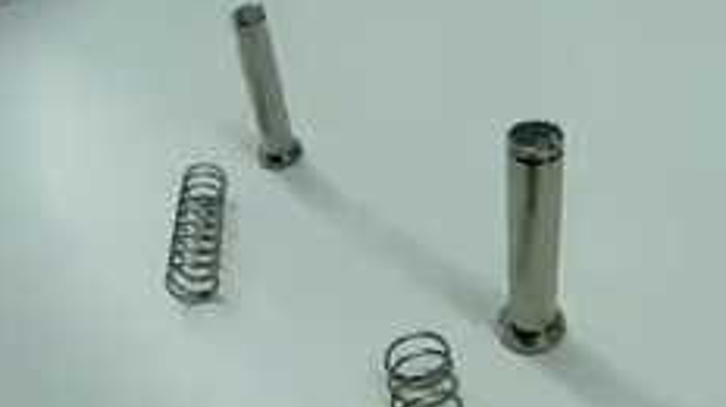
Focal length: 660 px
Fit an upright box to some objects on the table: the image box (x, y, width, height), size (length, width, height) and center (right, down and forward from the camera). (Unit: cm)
metal pin: [498, 122, 68, 232], [1.5, 0.9, 5.8], [3.7, 1.1, 14.1] cm

